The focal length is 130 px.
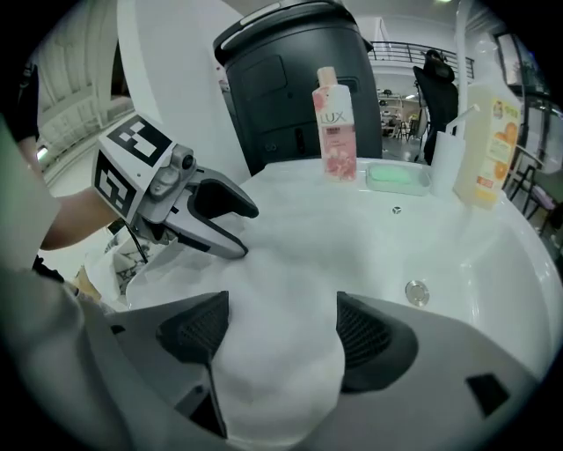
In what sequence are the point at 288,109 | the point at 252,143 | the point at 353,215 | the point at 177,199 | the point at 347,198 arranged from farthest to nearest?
the point at 252,143
the point at 288,109
the point at 347,198
the point at 353,215
the point at 177,199

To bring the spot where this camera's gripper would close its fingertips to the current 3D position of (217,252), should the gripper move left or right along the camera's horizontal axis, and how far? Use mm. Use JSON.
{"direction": "left", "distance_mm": 63}

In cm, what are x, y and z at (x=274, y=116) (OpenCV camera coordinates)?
(-2.2, -38.5, 37.4)

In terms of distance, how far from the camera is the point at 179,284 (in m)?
0.138

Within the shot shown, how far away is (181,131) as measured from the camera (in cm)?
26.2

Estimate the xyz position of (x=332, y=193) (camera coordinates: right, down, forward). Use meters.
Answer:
(0.093, -0.065, 0.227)

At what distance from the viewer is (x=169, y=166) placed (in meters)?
0.107

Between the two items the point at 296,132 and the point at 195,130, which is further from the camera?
the point at 296,132

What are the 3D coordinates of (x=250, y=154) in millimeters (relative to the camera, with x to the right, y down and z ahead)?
(-128, -317, 513)

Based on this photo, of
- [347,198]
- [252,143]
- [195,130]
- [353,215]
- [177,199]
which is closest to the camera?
[177,199]

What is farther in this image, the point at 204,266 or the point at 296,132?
the point at 296,132

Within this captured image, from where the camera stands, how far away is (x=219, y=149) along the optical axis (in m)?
0.376

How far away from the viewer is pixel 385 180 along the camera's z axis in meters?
0.194

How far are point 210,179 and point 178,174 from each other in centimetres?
5.0

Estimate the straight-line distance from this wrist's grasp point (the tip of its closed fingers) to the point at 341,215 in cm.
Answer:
13.8

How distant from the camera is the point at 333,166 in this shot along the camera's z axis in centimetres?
24.0

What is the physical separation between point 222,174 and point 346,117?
0.224 m

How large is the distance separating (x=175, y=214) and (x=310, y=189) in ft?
0.723

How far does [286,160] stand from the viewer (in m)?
0.466

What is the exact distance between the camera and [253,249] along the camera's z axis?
0.158m

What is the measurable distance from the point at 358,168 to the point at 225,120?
44.8 centimetres

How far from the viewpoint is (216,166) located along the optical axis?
38.4 cm

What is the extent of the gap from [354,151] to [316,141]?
0.735 ft

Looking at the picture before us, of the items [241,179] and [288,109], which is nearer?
[288,109]

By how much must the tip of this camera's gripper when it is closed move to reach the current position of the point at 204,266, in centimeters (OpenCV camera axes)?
(-8.8, -0.7, 4.3)

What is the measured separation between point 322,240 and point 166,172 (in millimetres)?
186
